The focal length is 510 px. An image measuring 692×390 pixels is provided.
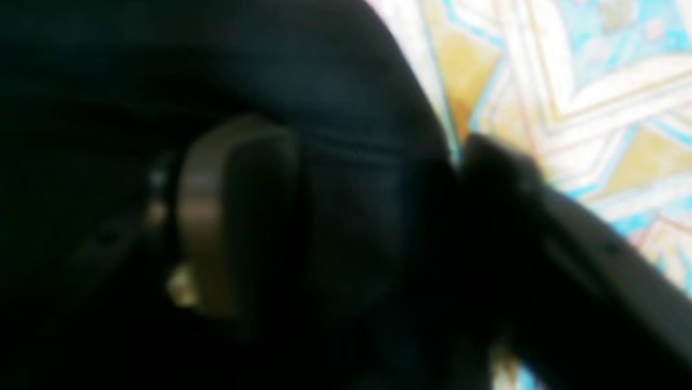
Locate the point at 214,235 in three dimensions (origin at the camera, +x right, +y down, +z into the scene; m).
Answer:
(-0.021, 0.007, 0.083)

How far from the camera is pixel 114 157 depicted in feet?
0.366

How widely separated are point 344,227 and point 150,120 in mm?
48

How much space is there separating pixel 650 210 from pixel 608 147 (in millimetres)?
18

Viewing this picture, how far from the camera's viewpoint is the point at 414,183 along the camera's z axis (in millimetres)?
106

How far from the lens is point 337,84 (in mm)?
105

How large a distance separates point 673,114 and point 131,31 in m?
0.121

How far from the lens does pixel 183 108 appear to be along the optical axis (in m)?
0.109

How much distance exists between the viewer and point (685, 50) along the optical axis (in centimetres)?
11.2

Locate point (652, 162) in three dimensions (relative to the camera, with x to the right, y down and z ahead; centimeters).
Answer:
(7.1, -0.8, 11.6)

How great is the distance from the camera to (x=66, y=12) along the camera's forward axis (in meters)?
0.109

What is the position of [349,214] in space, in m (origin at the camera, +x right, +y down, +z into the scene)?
(0.001, 0.004, 0.107)

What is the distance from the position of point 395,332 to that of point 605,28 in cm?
8.2

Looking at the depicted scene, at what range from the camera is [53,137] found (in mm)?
111

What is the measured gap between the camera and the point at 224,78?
107 millimetres

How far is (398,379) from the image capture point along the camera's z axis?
10.9 centimetres

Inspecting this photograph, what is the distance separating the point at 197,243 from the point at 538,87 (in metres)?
0.081

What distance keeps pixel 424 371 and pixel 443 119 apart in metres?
0.055
